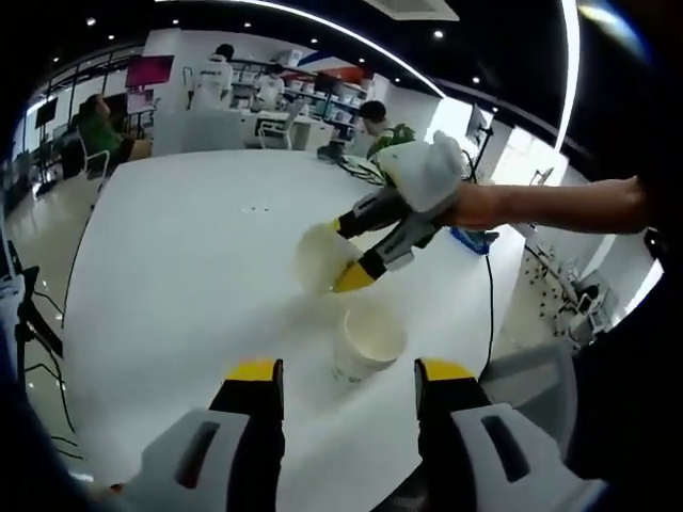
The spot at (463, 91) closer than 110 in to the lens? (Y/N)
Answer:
N.
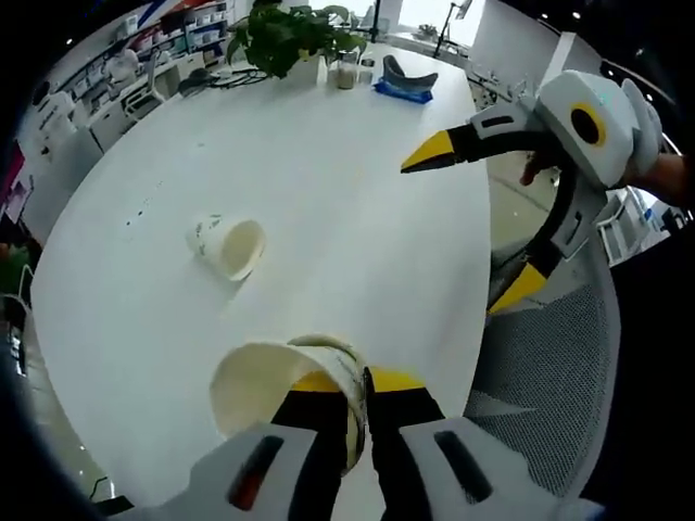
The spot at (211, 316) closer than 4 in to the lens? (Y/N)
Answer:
N.
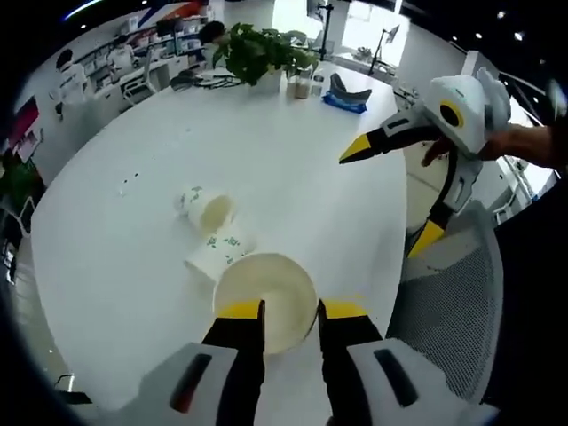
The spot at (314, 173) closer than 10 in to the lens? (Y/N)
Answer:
N.
